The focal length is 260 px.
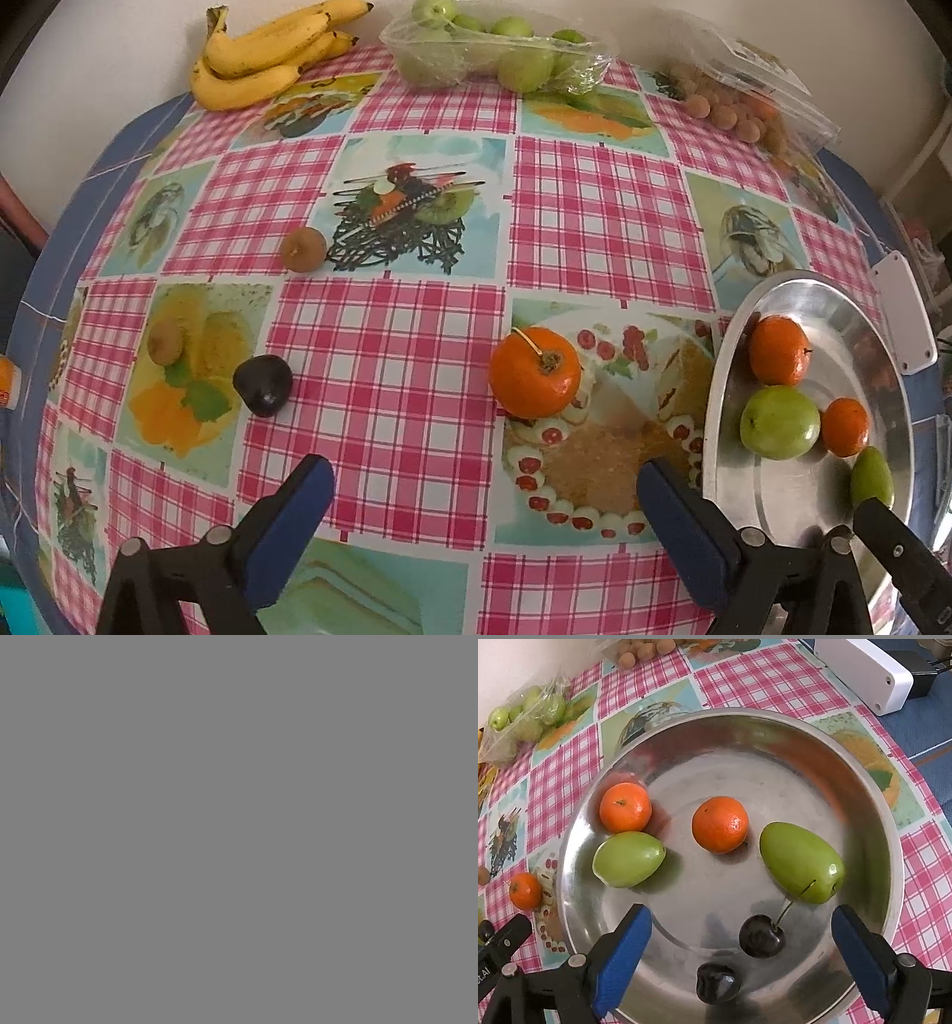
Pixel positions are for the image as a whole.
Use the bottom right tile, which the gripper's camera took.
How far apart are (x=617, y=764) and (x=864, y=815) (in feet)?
0.593

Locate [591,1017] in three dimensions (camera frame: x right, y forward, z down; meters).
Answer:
(-0.032, 0.046, 0.045)

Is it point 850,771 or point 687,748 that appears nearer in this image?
point 850,771

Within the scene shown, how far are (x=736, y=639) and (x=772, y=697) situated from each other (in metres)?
0.130

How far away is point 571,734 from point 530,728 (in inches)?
3.43

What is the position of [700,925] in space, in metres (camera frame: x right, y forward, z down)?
(-0.010, 0.165, 0.062)

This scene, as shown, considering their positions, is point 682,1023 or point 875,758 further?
point 875,758

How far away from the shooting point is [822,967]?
129mm

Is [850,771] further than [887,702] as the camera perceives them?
No

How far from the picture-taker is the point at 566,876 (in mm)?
172

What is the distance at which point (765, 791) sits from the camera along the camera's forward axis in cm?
18.3

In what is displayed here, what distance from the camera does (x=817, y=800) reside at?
0.166 metres

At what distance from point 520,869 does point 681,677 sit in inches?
11.07

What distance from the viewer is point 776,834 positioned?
14.3 centimetres

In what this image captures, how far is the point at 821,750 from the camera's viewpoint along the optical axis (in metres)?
0.154

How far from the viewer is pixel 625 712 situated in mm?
257

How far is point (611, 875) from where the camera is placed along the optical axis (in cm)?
16.1

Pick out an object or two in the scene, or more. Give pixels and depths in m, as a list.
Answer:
- round steel tray [889, 818]: 0.123 m
